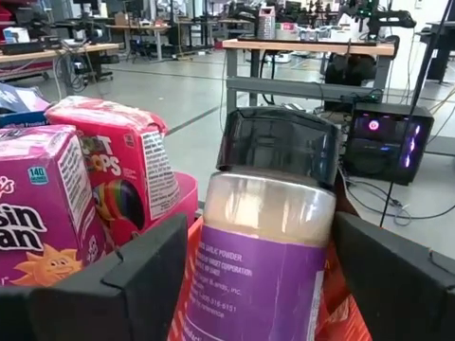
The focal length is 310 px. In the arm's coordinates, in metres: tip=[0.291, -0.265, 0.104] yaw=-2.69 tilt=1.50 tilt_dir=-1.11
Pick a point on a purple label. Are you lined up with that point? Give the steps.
Purple label: at (238, 285)
Spot straight below the gripper: (259, 224)
Error right in the picture ≈ -0.008 m
Error up in the picture ≈ -0.023 m
Picture right, in the arm's axes = (cos(yaw), sin(yaw)) = (cos(-2.69), sin(-2.69)) = (-0.900, -0.436)
Picture up, in the arm's axes = (-sin(yaw), cos(yaw)) = (0.436, -0.900)
Move = error right · picture right + error up · picture up = -0.008 · (-0.900, -0.436) + (-0.023) · (0.436, -0.900) = (-0.003, 0.024) m
New position = tip + move = (0.291, -0.265) + (-0.003, 0.024) = (0.288, -0.241) m
Distance to move = √((-0.003)² + 0.024²) = 0.024 m
Lined up (within 0.02 m)? 0.024 ≥ 0.02, so no
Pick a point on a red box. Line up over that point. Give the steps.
Red box: at (116, 170)
Spot straight below the gripper: (259, 224)
Error right in the picture ≈ -0.079 m
Error up in the picture ≈ 0.074 m
Picture right, in the arm's axes = (cos(yaw), sin(yaw)) = (cos(-2.69), sin(-2.69)) = (-0.900, -0.436)
Picture up, in the arm's axes = (-sin(yaw), cos(yaw)) = (0.436, -0.900)
Move = error right · picture right + error up · picture up = -0.079 · (-0.900, -0.436) + 0.074 · (0.436, -0.900) = (0.103, -0.032) m
New position = tip + move = (0.291, -0.265) + (0.103, -0.032) = (0.394, -0.297) m
Distance to move = √(0.103² + (-0.032)²) = 0.108 m
Lined up to begin with (within 0.02 m)? 0.108 ≥ 0.02, so no
